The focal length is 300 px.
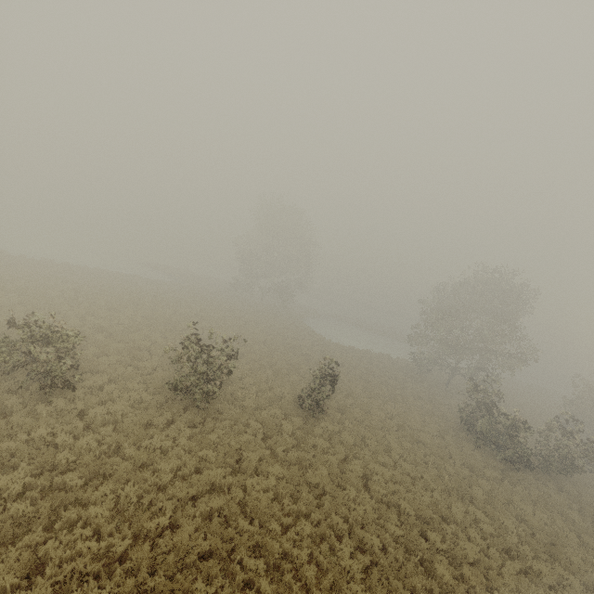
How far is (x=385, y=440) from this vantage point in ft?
56.5

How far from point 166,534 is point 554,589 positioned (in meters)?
13.5

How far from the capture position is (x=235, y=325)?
103 ft

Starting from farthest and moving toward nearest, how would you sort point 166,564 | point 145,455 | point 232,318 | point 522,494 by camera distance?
point 232,318 > point 522,494 > point 145,455 > point 166,564

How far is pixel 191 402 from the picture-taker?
14578 mm

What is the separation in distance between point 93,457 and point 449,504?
14.2m

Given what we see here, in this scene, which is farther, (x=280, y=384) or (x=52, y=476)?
(x=280, y=384)

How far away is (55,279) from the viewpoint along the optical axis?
25.6 m

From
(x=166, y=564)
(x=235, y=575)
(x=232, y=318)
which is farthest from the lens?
(x=232, y=318)

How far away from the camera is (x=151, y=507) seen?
8.30 metres

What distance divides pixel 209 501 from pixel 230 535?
1469 millimetres

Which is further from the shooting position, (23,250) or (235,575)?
(23,250)

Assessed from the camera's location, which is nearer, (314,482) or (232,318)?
(314,482)

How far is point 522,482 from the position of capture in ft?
57.8

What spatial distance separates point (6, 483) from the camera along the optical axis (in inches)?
294

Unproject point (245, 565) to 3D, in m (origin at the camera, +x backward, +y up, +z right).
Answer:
(-7.67, -6.94, -1.33)

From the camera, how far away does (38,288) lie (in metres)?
22.0

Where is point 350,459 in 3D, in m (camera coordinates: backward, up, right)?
(-14.31, -7.85, 2.57)

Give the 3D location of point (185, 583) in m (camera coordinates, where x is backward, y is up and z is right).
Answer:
(-6.48, -6.25, -2.44)

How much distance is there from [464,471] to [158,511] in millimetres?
15238

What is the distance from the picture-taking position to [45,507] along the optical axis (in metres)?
7.54

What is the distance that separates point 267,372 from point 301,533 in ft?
39.3
